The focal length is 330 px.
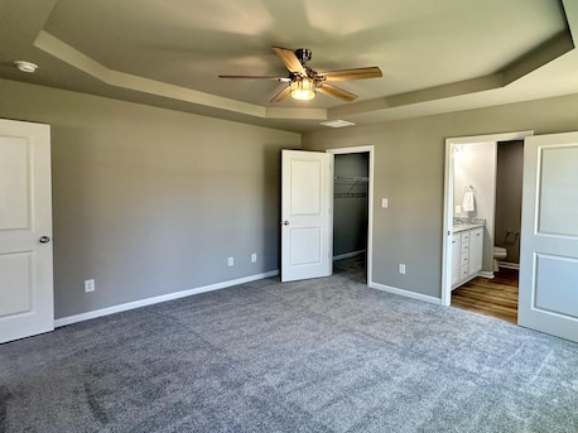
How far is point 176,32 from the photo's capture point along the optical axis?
2331 millimetres

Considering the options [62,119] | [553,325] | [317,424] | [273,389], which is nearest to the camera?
[317,424]

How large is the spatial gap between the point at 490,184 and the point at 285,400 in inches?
190

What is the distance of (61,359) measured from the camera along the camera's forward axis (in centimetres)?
302

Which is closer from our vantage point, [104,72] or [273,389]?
[273,389]

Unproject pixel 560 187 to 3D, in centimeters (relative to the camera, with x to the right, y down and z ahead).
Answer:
(258, -28, 275)

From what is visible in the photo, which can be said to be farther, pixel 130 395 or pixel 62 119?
pixel 62 119

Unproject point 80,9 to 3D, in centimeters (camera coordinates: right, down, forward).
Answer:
(-125, -127, 213)

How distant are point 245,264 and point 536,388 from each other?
383 cm

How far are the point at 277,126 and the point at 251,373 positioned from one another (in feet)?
11.7

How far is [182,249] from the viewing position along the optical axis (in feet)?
14.8

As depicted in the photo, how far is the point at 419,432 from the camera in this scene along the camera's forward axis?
188 centimetres

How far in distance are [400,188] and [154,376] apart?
11.0ft

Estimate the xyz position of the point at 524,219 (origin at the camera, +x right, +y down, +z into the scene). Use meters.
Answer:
(2.42, 0.02, 3.04)

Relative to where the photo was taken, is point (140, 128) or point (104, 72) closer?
point (104, 72)

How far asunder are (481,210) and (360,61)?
13.1 ft

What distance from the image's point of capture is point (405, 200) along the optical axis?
13.8ft

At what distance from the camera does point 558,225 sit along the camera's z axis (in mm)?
2797

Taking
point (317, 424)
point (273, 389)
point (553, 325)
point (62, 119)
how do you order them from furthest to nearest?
point (62, 119), point (553, 325), point (273, 389), point (317, 424)

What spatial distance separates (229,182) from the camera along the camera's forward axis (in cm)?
486

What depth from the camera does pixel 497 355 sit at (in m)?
2.65

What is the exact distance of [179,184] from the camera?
442cm

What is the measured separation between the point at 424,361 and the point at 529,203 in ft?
6.16
